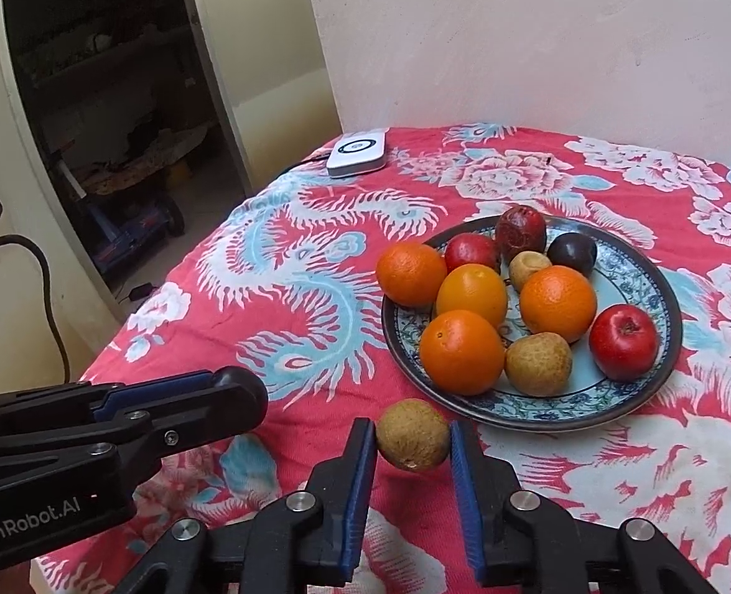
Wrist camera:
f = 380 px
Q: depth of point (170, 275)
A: 307 mm
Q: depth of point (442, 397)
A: 138 mm
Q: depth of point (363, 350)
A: 188 mm
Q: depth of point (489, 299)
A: 152 mm
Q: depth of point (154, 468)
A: 95 mm
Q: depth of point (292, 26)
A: 1362 mm
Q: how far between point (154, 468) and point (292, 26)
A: 1800 mm
